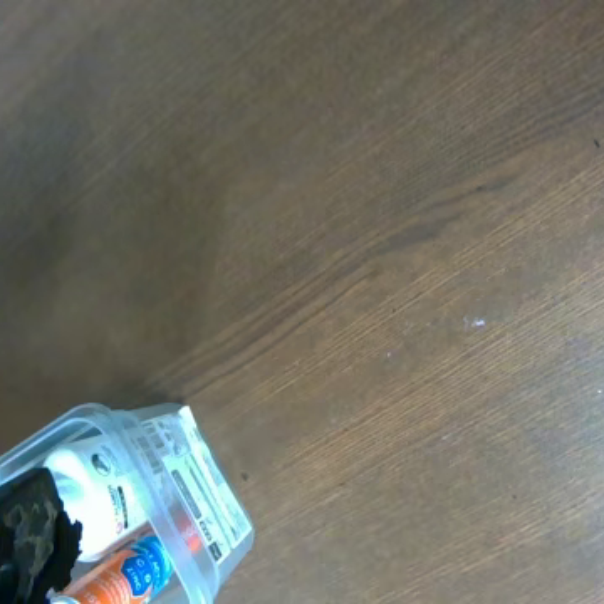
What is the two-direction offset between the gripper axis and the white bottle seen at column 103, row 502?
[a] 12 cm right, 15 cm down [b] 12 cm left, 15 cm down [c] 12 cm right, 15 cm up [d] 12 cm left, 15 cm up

b

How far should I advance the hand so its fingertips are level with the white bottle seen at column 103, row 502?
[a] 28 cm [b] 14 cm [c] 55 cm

b

